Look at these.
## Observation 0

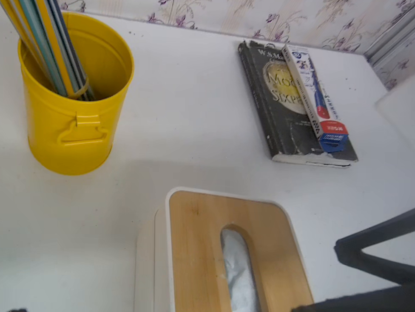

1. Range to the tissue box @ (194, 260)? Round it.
around 21 cm
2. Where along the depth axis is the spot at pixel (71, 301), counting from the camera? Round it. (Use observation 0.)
around 23 cm
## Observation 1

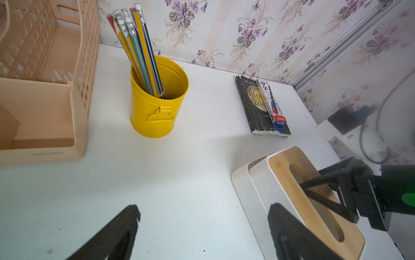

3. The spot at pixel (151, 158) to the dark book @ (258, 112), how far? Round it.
around 35 cm
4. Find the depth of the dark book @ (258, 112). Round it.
around 46 cm
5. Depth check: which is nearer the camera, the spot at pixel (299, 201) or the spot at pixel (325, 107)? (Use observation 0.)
the spot at pixel (299, 201)
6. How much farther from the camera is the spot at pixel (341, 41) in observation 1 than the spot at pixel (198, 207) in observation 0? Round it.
37 cm
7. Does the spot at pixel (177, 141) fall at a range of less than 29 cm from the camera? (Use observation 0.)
no
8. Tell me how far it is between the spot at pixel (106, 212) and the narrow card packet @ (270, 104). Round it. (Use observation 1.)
around 49 cm
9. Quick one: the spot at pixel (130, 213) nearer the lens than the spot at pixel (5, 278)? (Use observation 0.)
no
